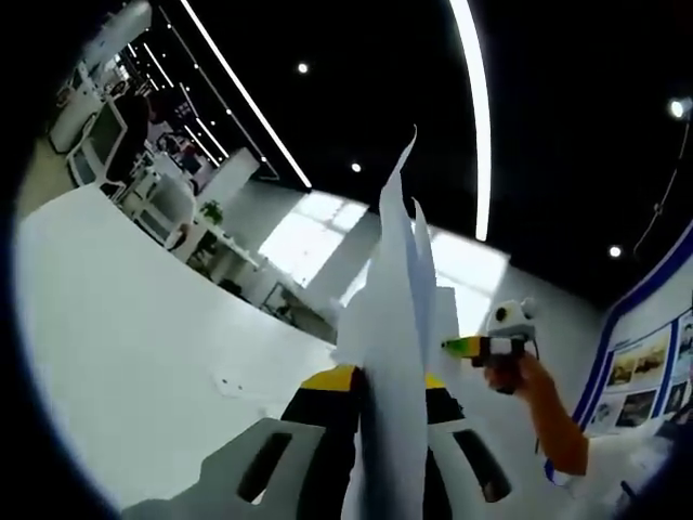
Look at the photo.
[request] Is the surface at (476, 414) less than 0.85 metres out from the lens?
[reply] No
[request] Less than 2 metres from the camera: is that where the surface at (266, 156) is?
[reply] No
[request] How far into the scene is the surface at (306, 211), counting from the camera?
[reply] 4.45 metres
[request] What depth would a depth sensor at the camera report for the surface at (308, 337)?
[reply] 1.24 metres
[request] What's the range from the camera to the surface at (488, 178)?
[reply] 1.72 metres
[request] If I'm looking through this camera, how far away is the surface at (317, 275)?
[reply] 3.45 metres
